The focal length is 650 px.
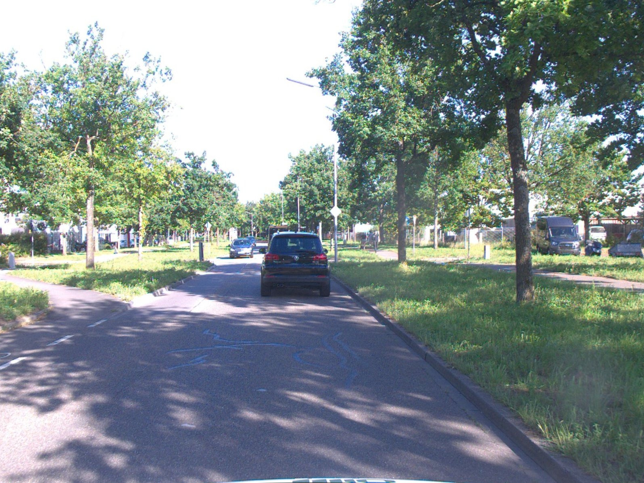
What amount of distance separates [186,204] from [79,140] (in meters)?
32.7

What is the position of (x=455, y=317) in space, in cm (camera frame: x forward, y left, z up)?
(1029, -210, -114)

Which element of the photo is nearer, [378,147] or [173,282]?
[173,282]

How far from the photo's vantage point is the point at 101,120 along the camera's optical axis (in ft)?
83.6

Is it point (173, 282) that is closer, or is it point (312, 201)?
point (173, 282)

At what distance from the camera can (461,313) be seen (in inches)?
420

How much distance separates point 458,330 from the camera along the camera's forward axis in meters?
8.89

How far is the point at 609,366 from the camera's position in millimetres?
6609

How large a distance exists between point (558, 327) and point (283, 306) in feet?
22.4

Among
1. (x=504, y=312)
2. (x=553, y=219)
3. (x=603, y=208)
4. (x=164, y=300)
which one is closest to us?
(x=504, y=312)

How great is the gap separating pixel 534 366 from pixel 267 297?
10657 millimetres

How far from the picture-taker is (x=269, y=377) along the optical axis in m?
7.20

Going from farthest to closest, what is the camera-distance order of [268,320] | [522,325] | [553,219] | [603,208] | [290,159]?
[290,159] > [603,208] > [553,219] > [268,320] > [522,325]

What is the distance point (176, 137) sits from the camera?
115 feet

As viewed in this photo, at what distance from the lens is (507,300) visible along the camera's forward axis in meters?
12.2

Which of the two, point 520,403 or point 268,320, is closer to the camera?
point 520,403

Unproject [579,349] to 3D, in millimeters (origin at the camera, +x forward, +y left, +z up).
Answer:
(7263, -2850, -1137)

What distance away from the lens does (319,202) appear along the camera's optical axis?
54.1 metres

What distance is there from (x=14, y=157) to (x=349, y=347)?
1190 centimetres

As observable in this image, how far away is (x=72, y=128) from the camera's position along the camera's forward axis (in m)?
26.5

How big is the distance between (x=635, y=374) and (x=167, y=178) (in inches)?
1269

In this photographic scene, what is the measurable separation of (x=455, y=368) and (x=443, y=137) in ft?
54.4

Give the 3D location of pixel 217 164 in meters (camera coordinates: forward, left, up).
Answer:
(61.13, 9.89, 6.90)
